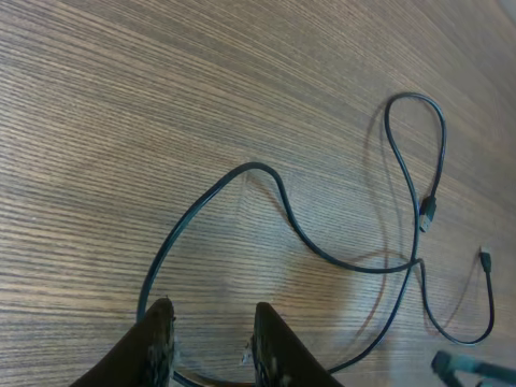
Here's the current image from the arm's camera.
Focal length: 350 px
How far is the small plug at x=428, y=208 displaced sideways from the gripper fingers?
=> Around 19cm right.
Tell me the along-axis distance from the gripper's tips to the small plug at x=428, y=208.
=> Approximately 21cm.
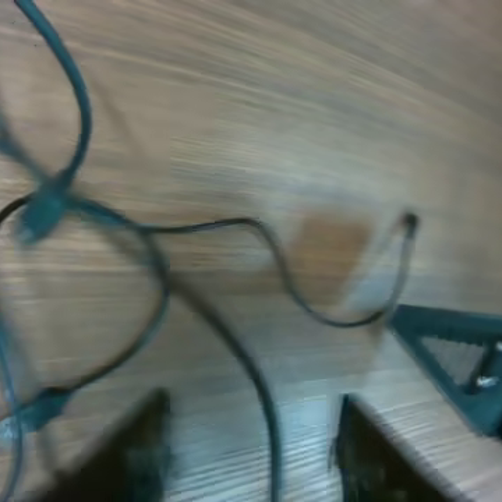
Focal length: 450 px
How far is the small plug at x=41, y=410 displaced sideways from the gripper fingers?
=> Around 11cm left.
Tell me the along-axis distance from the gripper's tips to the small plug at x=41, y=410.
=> Approximately 10cm.
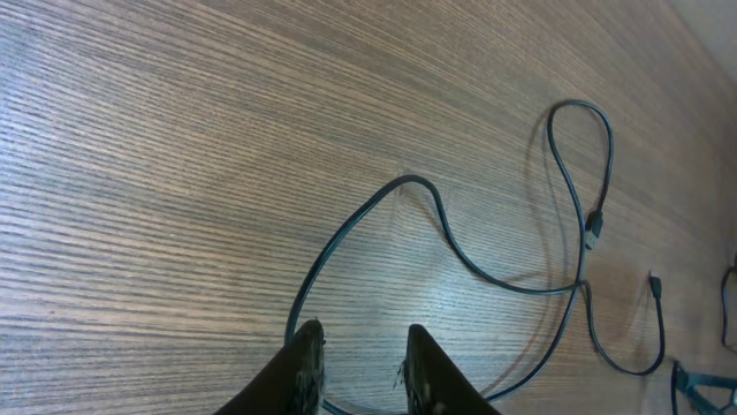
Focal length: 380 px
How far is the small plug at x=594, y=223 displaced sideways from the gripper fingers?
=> Around 19cm right.
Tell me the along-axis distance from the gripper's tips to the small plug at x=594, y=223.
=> Approximately 21cm.
